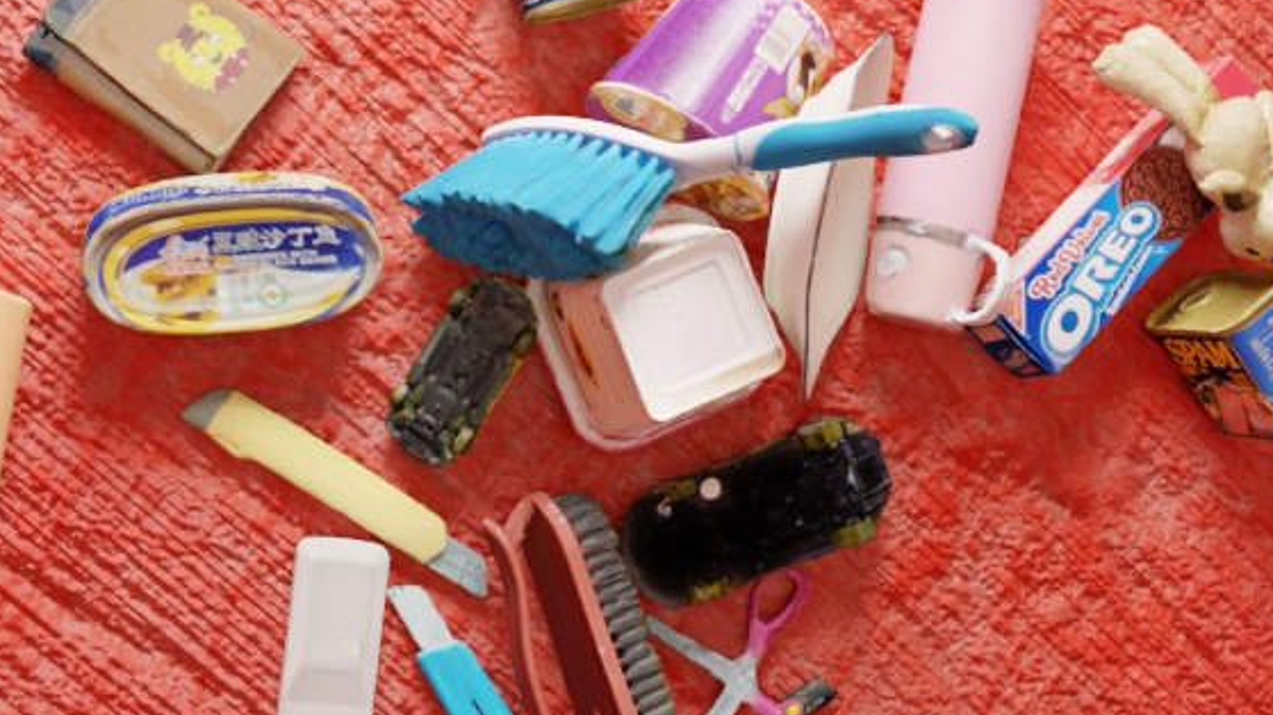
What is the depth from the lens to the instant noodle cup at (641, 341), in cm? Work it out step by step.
Edge pixels: (552, 372), (756, 277)
Physical size across the view ≈ 11.6 cm
Size in the image = √((756 - 552)² + (372 - 277)²) = 225 px
Focal length ≈ 2090 px
Distance = focal length × physical size / size in the image = 2090 × 11.6 / 225 = 107.8 cm
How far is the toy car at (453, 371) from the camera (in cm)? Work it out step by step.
Edge pixels: (516, 283), (408, 453)
Physical size across the view ≈ 10.5 cm
Size in the image = √((516 - 408)² + (453 - 283)²) = 201 px
Distance = focal length × physical size / size in the image = 2090 × 10.5 / 201 = 109.2 cm
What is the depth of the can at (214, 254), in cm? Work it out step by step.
Edge pixels: (81, 260), (382, 245)
Physical size across the view ≈ 15.1 cm
Size in the image = √((382 - 81)² + (260 - 245)²) = 301 px
Distance = focal length × physical size / size in the image = 2090 × 15.1 / 301 = 104.8 cm
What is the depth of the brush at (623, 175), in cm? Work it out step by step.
Edge pixels: (459, 161), (968, 146)
Physical size across the view ≈ 24.3 cm
Size in the image = √((968 - 459)² + (161 - 146)²) = 509 px
Distance = focal length × physical size / size in the image = 2090 × 24.3 / 509 = 99.8 cm
